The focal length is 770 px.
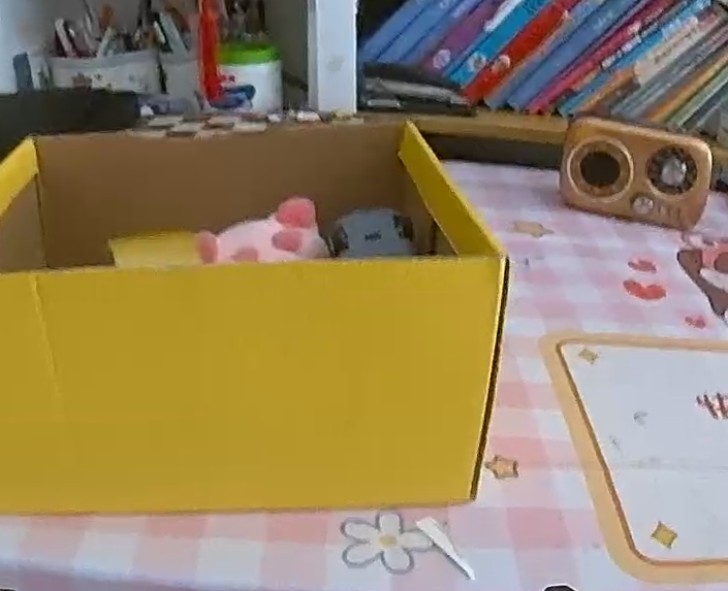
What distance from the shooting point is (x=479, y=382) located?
11.69 inches

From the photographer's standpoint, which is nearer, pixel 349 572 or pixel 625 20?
pixel 349 572

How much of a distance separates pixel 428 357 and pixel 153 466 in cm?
11.8

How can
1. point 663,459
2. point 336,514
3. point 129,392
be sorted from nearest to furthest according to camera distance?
point 129,392, point 336,514, point 663,459

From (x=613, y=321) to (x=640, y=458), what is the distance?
0.147 metres

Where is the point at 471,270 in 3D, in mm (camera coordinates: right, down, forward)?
(38, -9, 274)

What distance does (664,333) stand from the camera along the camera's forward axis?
1.580 ft

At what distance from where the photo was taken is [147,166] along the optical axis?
44.7cm

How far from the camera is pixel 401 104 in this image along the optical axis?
81.3cm

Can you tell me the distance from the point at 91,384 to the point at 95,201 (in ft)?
0.681

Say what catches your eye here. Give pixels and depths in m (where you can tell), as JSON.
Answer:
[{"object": "yellow box", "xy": [200, 379], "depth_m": 0.280}, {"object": "yellow roll", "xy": [154, 250]}, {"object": "pink plush", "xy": [267, 234], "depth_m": 0.412}]

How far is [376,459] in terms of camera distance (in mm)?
308

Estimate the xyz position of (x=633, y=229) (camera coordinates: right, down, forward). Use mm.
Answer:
(237, -63, 652)

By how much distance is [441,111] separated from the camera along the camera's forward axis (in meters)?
0.817

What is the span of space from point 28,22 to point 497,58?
57.7cm

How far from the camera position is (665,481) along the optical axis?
345 mm

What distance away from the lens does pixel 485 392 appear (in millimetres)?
300

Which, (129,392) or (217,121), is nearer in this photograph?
(129,392)
